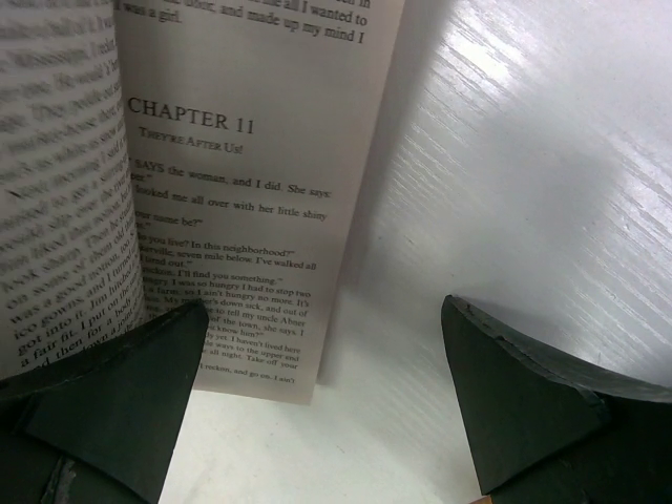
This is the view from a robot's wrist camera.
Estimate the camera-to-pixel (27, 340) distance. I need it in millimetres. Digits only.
96
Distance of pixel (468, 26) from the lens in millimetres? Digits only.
121
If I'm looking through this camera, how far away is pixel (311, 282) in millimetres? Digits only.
150
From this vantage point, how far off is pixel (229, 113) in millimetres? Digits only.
117
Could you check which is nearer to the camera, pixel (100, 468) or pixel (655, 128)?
pixel (100, 468)
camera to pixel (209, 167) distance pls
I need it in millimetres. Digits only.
124
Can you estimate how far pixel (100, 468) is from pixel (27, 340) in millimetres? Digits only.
36
